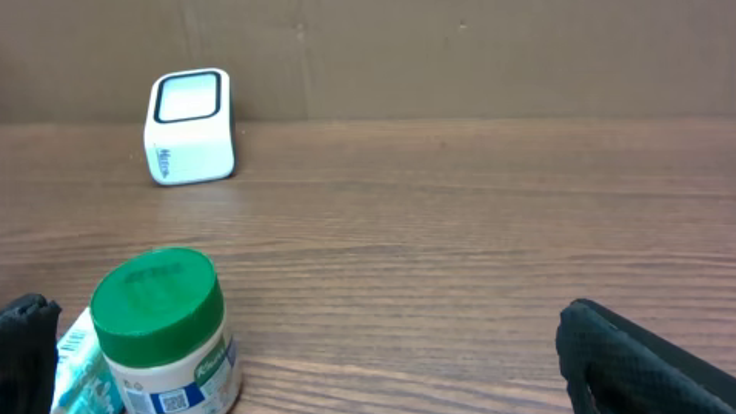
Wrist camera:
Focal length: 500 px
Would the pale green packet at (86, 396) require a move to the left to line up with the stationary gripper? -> no
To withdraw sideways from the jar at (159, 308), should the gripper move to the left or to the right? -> right
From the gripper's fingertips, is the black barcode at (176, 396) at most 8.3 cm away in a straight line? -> no
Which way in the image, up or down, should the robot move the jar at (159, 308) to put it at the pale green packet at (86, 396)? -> down
